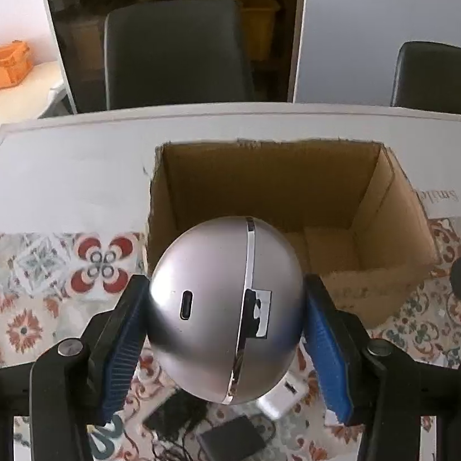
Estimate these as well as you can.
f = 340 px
The real width of the silver dome-shaped gadget is roughly 4.7 cm.
From the viewpoint of this photo, the silver dome-shaped gadget is 9.5 cm away.
As the crow flies, the box at pixel (x=344, y=203) to the silver dome-shaped gadget at pixel (x=226, y=286) is 32.4 cm.
